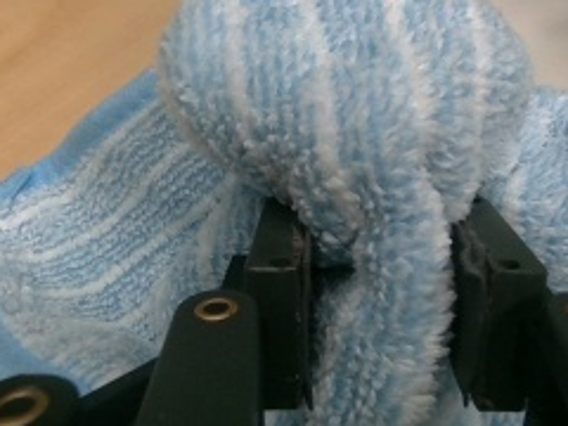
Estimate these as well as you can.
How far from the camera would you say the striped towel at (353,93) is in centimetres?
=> 9 cm or so.
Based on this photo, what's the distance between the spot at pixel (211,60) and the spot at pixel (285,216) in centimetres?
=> Approximately 3 cm.
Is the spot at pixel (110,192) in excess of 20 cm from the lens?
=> no
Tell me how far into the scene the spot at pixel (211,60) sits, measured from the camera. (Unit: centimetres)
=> I'd estimate 9 cm.
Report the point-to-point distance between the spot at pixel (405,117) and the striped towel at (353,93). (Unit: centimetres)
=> ~1 cm
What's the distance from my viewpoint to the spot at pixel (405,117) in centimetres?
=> I'd say 9 cm.
